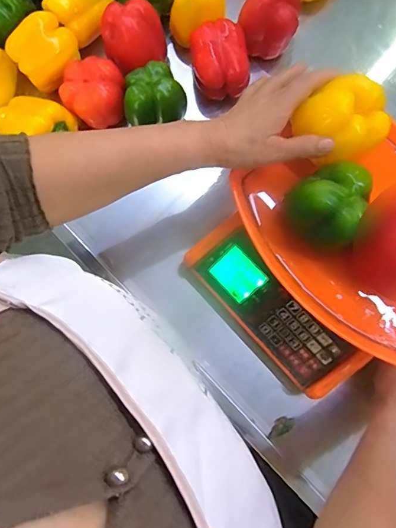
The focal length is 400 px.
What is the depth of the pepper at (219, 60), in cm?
55.2
